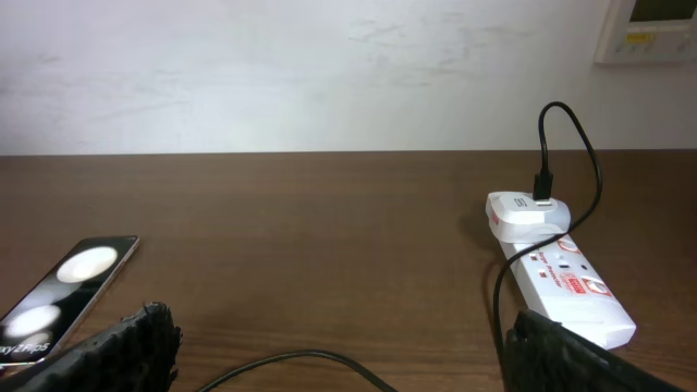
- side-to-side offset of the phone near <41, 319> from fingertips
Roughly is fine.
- About 27 centimetres left.
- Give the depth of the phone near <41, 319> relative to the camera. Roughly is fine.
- The camera is 31 centimetres from the phone near <41, 319>.
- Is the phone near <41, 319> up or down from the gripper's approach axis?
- In the tool frame, pointing straight at the phone near <41, 319> requires the gripper to move down.
